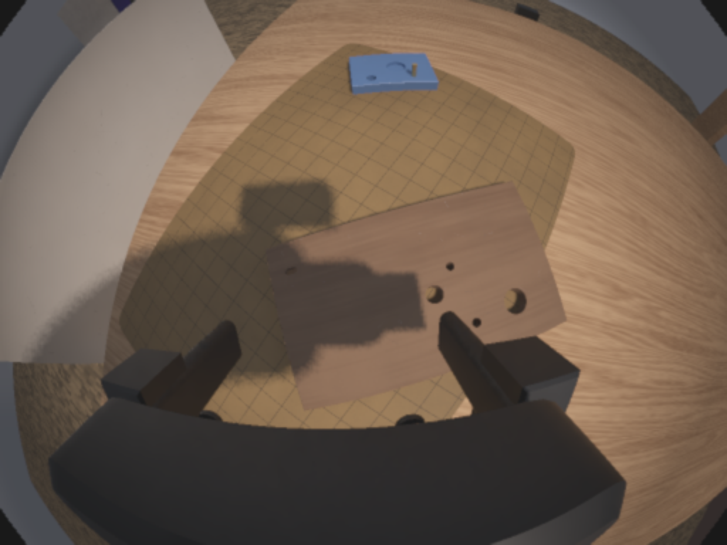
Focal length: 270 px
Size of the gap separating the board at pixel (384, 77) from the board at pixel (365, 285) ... 10.8 cm
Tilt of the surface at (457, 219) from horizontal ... 0 deg
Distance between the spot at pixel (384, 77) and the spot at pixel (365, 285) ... 17.7 cm
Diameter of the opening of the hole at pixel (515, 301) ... 1.6 cm
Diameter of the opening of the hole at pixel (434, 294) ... 1.1 cm
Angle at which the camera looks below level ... 77 deg
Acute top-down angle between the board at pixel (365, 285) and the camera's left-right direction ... 16 deg
